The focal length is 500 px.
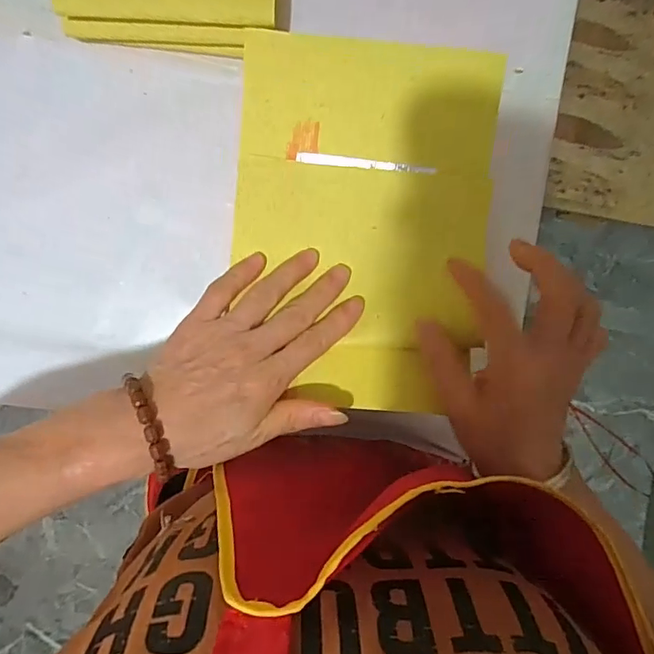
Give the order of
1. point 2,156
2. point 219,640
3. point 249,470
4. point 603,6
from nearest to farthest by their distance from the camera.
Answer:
point 219,640
point 249,470
point 2,156
point 603,6

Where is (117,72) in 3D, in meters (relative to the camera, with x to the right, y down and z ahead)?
(-0.175, -0.213, 0.420)

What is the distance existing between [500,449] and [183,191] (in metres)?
0.319

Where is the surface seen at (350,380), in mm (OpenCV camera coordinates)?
(14, 33, 311)

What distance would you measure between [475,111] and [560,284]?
121mm

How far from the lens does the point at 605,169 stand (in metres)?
1.239

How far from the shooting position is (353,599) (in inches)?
7.55

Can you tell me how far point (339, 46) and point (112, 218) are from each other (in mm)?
240

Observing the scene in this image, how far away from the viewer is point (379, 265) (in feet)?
1.050

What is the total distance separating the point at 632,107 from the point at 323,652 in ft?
4.759

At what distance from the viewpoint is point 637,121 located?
1.233 m

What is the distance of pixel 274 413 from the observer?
0.285m

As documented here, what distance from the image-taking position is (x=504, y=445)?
270mm

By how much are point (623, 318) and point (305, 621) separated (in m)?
1.549

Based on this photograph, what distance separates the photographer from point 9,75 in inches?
16.20

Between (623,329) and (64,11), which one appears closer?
(64,11)

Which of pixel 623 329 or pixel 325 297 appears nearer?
pixel 325 297

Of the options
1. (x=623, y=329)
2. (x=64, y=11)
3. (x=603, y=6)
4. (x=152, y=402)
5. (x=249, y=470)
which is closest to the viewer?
(x=152, y=402)

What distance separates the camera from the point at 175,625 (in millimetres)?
176

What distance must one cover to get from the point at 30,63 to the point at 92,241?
0.151m

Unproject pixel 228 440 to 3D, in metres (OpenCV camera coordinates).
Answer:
(-0.054, 0.062, 0.276)

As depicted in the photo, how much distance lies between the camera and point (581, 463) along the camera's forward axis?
141.8 centimetres

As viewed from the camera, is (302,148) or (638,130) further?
(638,130)
